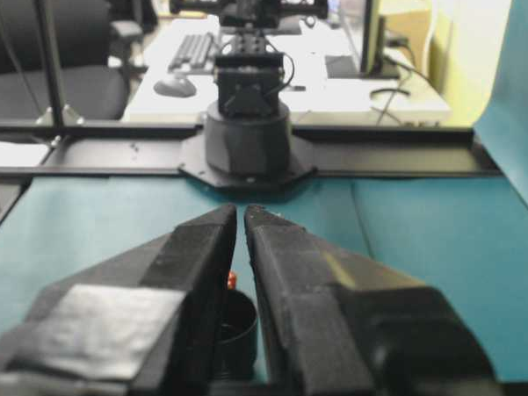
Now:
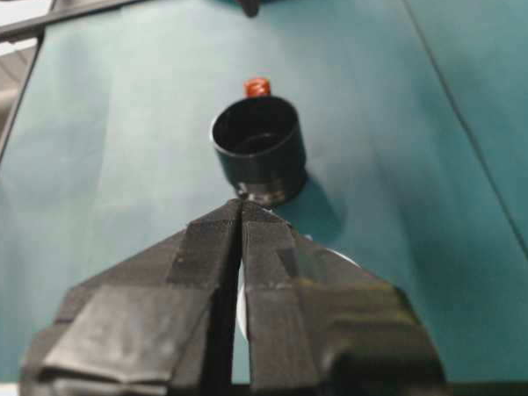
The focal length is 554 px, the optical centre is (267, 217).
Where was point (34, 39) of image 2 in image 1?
[17, 186]
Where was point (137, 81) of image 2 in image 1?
[109, 246]
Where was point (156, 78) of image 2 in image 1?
[128, 248]
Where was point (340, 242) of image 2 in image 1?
out of view
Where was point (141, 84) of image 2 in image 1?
[112, 250]
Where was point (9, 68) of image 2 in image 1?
out of view
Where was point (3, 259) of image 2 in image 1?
out of view
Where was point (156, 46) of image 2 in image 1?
[134, 218]
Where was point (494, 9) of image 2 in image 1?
[440, 254]
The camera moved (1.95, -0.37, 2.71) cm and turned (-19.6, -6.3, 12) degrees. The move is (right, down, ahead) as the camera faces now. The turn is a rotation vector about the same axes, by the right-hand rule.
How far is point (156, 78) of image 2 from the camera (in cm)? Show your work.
In image 1: (128, 248)
Lens distortion: small
Without the rotation = (128, 248) rotated by (19.6, 6.3, -12) degrees = (177, 79)
Shift in x = 177 - 156 = 21 px
Pixels from centre = 177 - 267 = -90 px
Depth = (focal length * move right - pixels from centre * move ahead) / shift = (554 * 1.95 - (-90) * 2.71) / 21 = (1080.3 - (-243.9)) / 21 = 1324.2 / 21 = 63.1 cm
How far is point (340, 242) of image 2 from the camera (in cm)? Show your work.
In image 1: out of view, so can't triangulate
Depth by eye: about 42.5 cm
